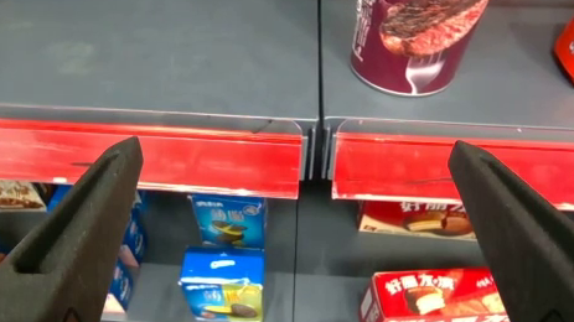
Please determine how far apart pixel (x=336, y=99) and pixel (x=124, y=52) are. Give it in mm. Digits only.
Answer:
150
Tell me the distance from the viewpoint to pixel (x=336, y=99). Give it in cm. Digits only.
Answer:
24.2
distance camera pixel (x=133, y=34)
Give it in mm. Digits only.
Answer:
289
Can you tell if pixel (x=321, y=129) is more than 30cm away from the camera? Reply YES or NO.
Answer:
NO
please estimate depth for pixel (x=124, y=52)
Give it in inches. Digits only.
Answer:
10.8
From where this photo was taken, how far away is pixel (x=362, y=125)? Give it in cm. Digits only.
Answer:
22.8
